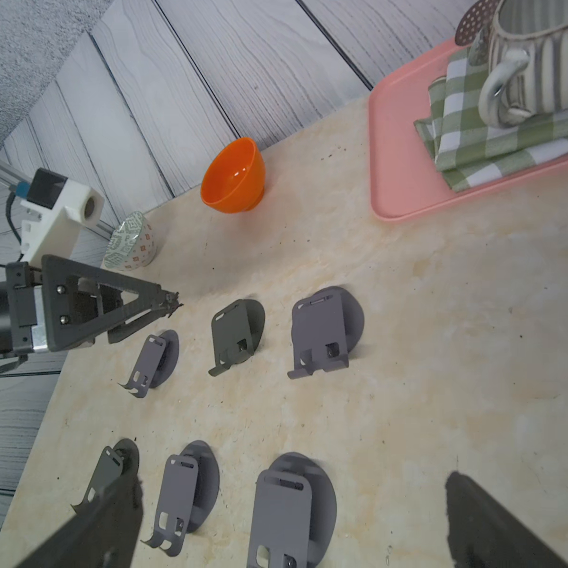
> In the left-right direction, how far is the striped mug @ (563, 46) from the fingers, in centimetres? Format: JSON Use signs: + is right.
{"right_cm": 18.0}
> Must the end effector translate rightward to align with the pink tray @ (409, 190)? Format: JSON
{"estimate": true}
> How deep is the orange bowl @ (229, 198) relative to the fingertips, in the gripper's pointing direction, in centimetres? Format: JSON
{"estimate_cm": 39.2}
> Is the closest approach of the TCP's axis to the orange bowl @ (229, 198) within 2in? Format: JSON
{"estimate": false}
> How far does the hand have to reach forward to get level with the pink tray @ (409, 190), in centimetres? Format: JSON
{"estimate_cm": 29.0}
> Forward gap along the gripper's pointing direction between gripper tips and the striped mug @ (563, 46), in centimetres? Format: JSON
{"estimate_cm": 20.3}
